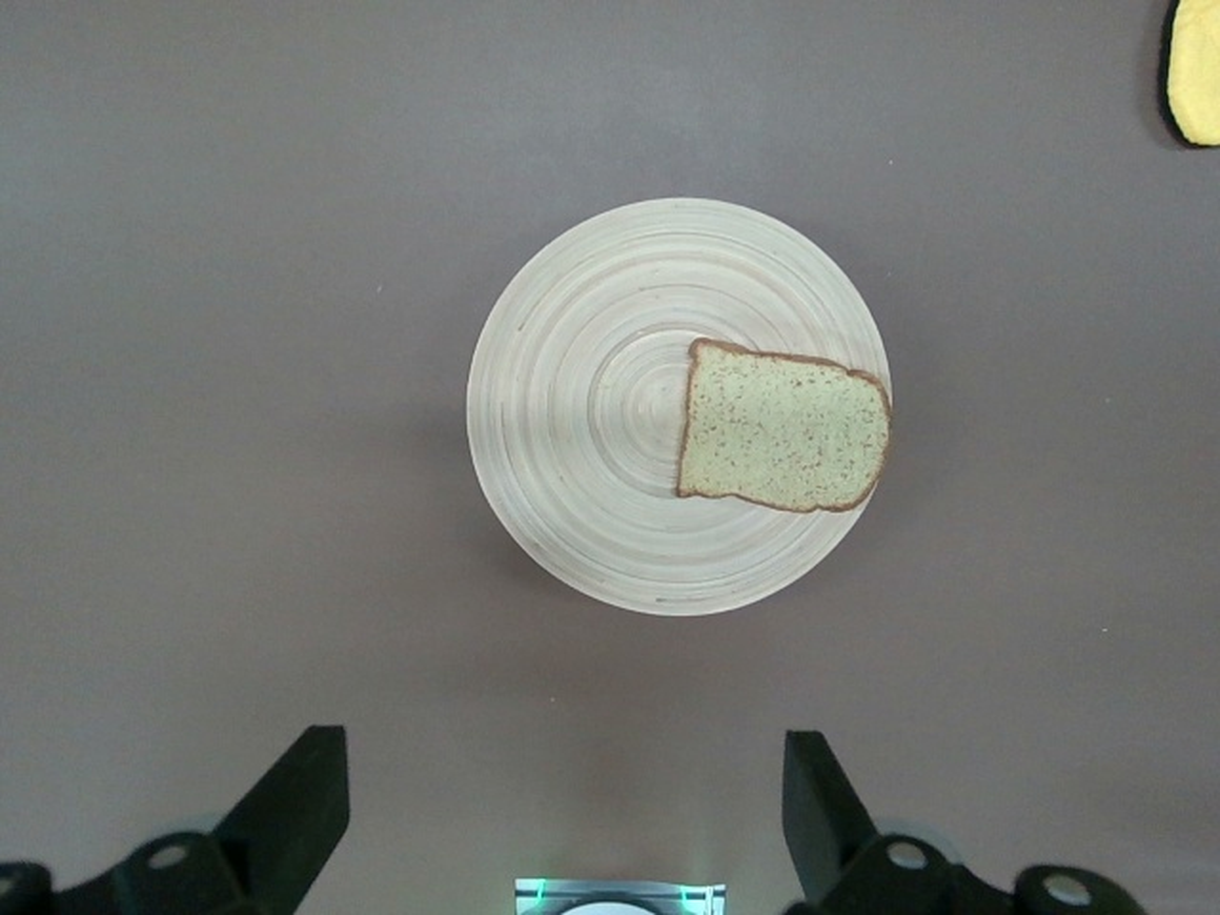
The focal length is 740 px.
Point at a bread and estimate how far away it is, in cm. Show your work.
Position in the image: (786, 433)
Edges: (687, 416), (888, 442)
Size in pixels = √((888 - 687)² + (442 - 416)²) = 203 px
True size ≈ 13.8 cm
Depth = focal length × true size / size in pixels = 740 × 13.8 / 203 = 50.3 cm
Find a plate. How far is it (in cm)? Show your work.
Position in the image: (582, 363)
Edges: (629, 609), (722, 202)
Size in pixels = √((722 - 629)² + (609 - 202)²) = 417 px
True size ≈ 29.7 cm
Depth = focal length × true size / size in pixels = 740 × 29.7 / 417 = 52.7 cm
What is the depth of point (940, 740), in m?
0.629
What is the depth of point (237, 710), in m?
0.633
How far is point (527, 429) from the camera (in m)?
0.542
